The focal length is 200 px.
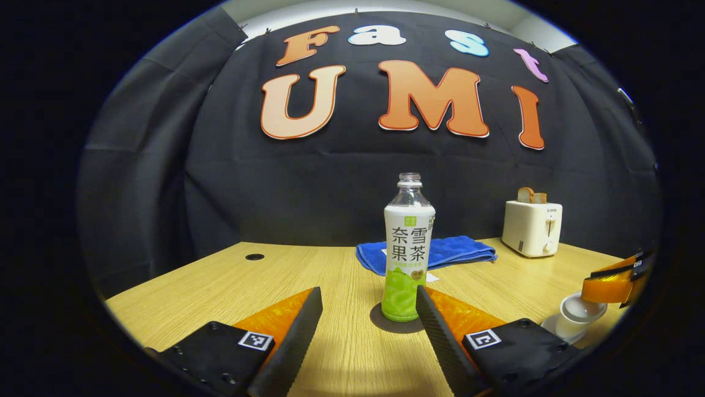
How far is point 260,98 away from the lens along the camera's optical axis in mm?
545

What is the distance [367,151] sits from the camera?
1.685ft

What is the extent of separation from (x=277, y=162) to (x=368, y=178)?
0.288 meters

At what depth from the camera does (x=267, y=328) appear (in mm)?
72

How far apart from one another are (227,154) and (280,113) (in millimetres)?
267

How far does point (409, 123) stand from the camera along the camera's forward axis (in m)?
0.480

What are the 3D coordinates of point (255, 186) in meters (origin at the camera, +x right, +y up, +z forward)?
(-0.321, 0.046, 0.585)

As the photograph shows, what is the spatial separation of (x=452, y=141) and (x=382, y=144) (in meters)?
0.199

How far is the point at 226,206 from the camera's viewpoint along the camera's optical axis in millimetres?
617

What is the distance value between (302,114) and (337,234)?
42.4 centimetres

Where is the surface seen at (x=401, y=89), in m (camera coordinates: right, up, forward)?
(0.135, 0.363, 0.473)

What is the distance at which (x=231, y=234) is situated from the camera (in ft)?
2.063

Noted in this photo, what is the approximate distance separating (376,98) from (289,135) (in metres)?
0.286

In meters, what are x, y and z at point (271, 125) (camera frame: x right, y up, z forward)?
(-0.264, 0.267, 0.547)

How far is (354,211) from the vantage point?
0.543 m

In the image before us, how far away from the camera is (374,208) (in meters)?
0.527

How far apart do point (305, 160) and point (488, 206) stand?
56.3cm

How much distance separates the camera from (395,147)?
19.55 inches
